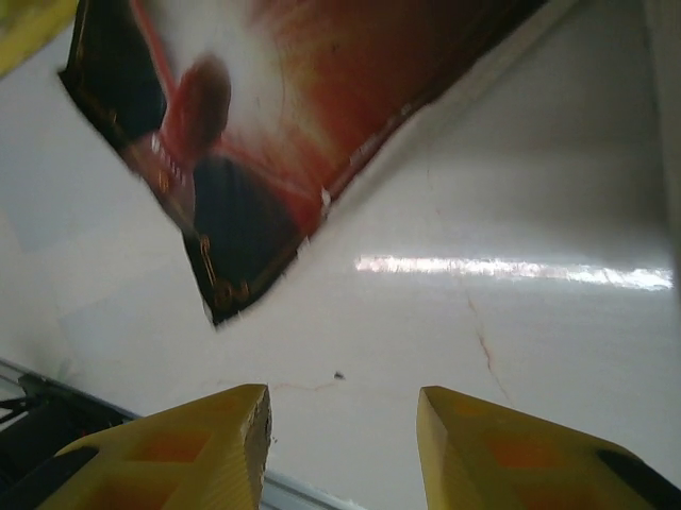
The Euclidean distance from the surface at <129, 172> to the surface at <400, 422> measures 0.181 m.
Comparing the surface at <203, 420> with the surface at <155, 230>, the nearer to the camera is the surface at <203, 420>.
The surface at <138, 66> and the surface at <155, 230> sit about 0.087 m from each other.
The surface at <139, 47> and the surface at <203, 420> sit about 0.150 m from each other.
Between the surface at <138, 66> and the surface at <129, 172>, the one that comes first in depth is the surface at <138, 66>.
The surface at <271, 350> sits 0.213 m from the camera.
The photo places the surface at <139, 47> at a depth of 0.160 m.
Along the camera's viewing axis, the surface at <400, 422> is 0.186 m out.
